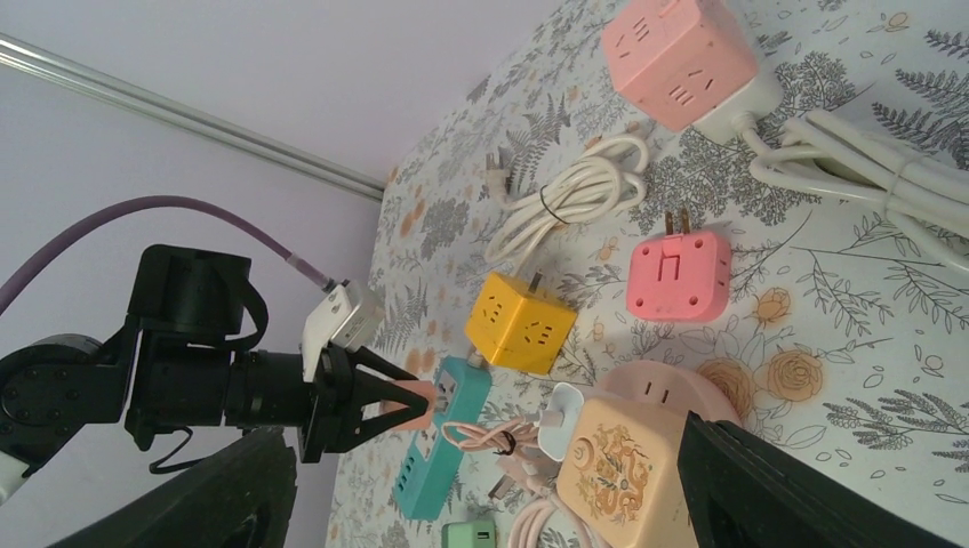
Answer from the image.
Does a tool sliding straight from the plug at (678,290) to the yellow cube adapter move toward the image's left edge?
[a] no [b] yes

b

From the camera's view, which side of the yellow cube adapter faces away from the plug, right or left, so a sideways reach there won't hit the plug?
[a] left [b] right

a

